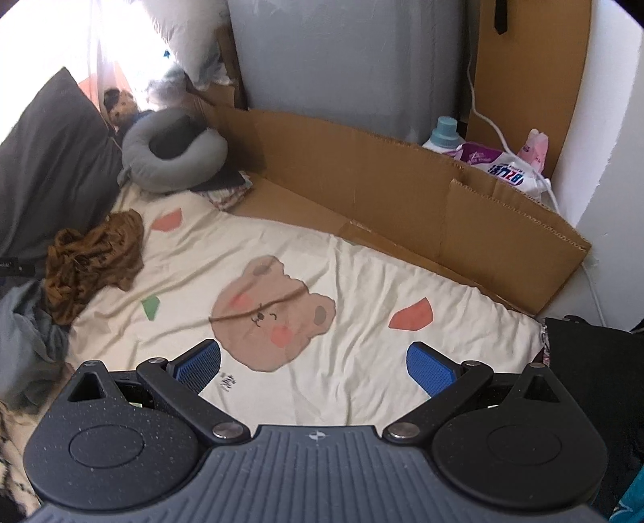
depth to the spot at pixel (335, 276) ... 56 cm
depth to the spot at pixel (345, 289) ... 54 cm
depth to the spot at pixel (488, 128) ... 50 cm
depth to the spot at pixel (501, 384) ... 8 cm
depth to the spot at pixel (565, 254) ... 33 cm
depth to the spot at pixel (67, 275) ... 50 cm
